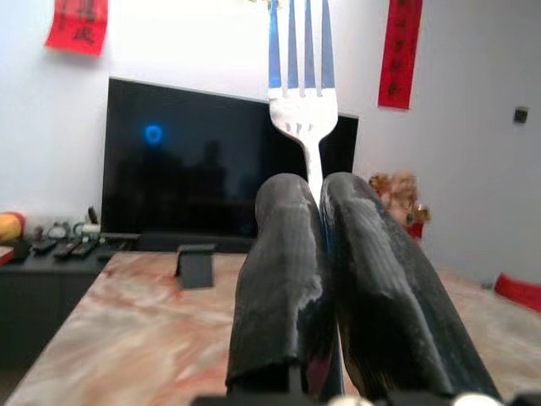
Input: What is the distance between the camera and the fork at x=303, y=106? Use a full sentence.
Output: The distance between the lens and the fork at x=303, y=106 is 12.0 centimetres.
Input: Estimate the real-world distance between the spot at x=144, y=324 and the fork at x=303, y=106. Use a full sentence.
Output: The distance of the spot at x=144, y=324 from the fork at x=303, y=106 is about 46.6 centimetres.
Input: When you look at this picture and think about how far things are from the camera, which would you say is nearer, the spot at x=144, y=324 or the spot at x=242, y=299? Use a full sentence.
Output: From the camera's viewpoint, the closer of the spot at x=144, y=324 and the spot at x=242, y=299 is the spot at x=242, y=299.
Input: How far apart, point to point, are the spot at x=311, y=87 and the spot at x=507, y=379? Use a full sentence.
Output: As the crow flies, the spot at x=311, y=87 to the spot at x=507, y=379 is 50.0 centimetres.
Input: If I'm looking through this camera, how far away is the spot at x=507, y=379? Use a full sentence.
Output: The spot at x=507, y=379 lies at roughly 43.2 centimetres from the camera.
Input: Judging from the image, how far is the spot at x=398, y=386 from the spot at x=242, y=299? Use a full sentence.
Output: Going straight from the spot at x=398, y=386 to the spot at x=242, y=299 covers 3.3 centimetres.
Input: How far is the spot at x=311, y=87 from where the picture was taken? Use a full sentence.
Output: The camera's distance to the spot at x=311, y=87 comes out to 12.2 centimetres.
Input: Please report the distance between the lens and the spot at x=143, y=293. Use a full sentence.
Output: From where the picture was taken, the spot at x=143, y=293 is about 58.8 centimetres away.
